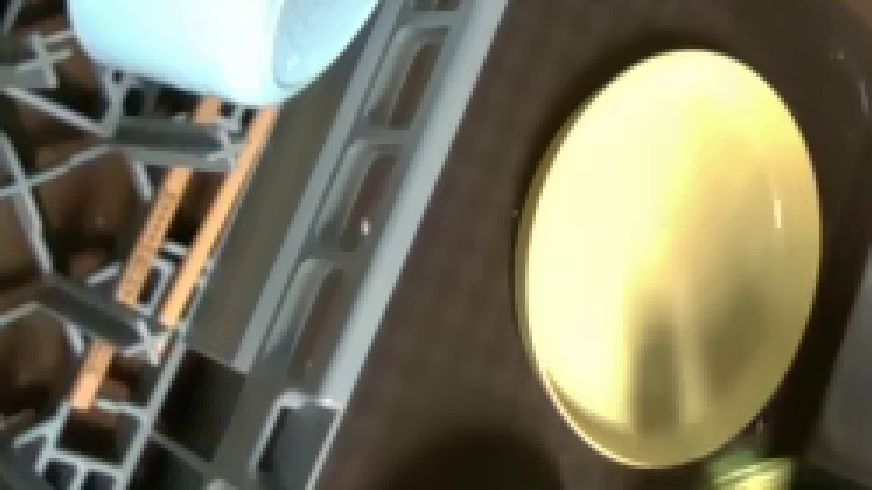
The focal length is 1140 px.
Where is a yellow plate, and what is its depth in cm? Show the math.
Pixel: (670, 236)
Edge pixels: (668, 54), (668, 463)
Size in the image = 463 - 54 = 409 px
True size ≈ 18.4 cm
Depth = focal length * true size / size in the image = 1140 * 18.4 / 409 = 51.3 cm
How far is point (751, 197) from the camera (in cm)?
54.2
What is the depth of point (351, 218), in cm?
34.1
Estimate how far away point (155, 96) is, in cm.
36.4
